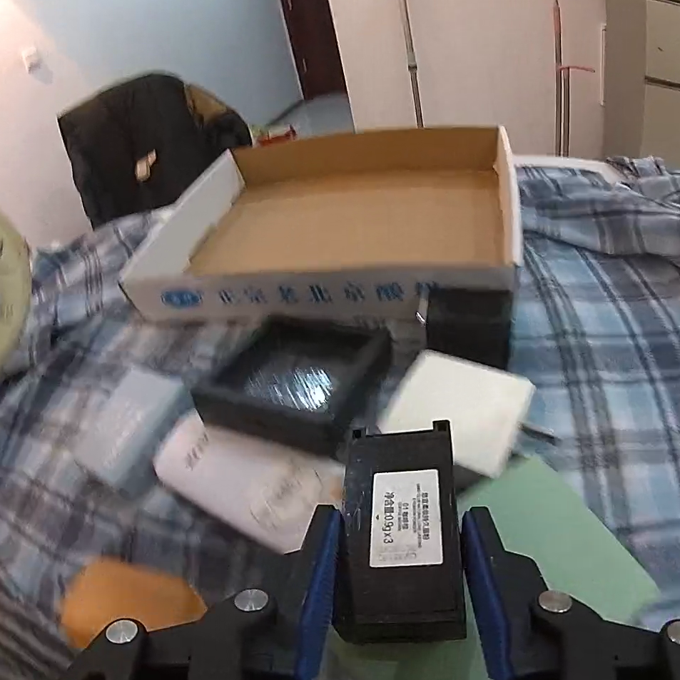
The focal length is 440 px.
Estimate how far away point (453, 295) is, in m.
0.193
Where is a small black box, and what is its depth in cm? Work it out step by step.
Pixel: (399, 561)
Opposite edges: (345, 539), (458, 529)
Apparent size = sqrt((458 - 345)**2 + (539 - 529)**2) = 113 px
True size ~ 2.9 cm
Depth = focal length * true size / apparent size = 440 * 2.9 / 113 = 11.3 cm
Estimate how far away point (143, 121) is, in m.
1.003
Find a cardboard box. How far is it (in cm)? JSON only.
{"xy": [336, 226], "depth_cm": 29.1}
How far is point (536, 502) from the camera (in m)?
0.139
